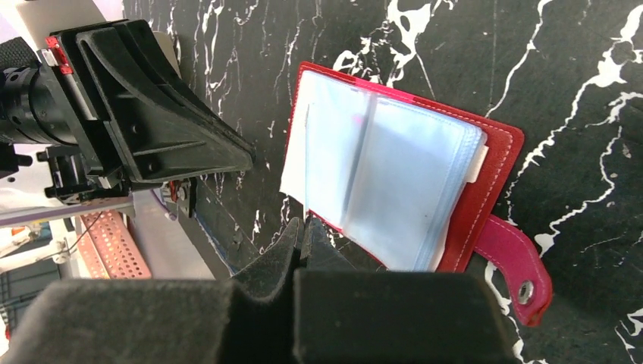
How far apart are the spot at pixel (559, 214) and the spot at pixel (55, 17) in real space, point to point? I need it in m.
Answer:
0.286 metres
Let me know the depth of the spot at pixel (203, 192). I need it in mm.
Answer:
441 millimetres
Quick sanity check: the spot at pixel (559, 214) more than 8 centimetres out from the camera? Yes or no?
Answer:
yes
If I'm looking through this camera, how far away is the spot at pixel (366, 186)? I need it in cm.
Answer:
20.2 centimetres
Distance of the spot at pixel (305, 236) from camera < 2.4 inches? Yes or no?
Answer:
no
